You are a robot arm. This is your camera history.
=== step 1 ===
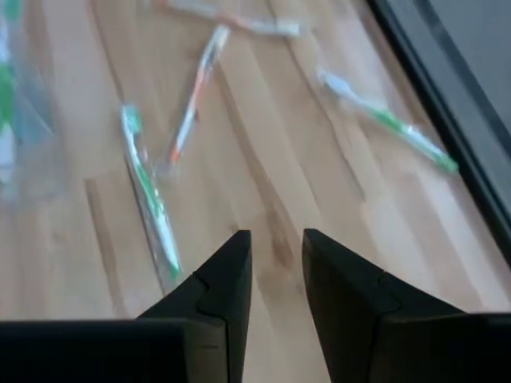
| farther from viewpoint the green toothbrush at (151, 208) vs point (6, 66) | green toothbrush at (151, 208) |
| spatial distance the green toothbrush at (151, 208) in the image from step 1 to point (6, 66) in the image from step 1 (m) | 0.163 |
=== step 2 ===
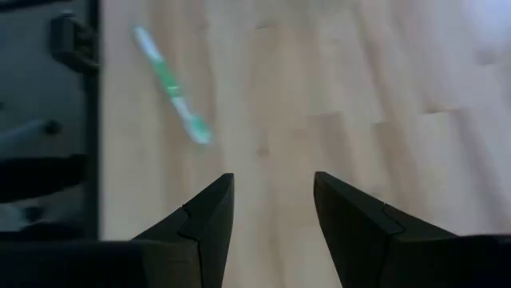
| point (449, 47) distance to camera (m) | 0.294 |
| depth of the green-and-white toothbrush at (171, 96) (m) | 0.301 |
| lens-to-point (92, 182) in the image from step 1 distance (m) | 0.340 |
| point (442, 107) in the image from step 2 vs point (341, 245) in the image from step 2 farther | point (442, 107) in the image from step 2 |
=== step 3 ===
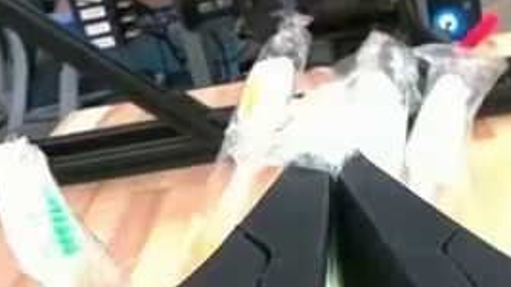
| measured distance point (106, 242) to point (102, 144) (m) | 0.153 |
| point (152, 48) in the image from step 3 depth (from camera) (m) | 1.714 |
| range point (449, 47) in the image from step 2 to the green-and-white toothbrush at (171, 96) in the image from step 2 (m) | 0.322 |
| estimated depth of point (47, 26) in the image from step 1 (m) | 0.385 |
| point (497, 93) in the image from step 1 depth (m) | 1.609 |
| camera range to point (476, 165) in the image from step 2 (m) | 0.262 |
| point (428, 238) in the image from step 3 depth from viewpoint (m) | 0.075 |
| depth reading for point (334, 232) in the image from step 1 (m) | 0.365 |
